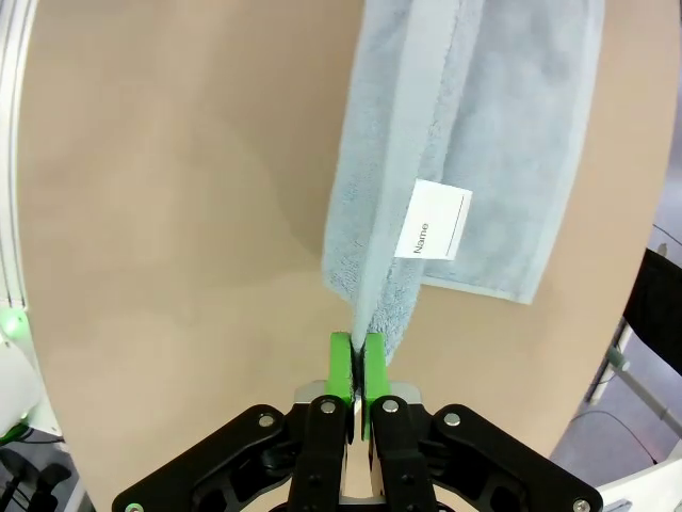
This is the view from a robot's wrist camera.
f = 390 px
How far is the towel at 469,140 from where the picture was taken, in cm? 26.4
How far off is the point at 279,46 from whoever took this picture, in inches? 9.1
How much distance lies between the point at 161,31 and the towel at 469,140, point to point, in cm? 23.7
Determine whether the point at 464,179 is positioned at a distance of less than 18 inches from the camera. yep
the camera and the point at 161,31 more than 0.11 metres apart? yep
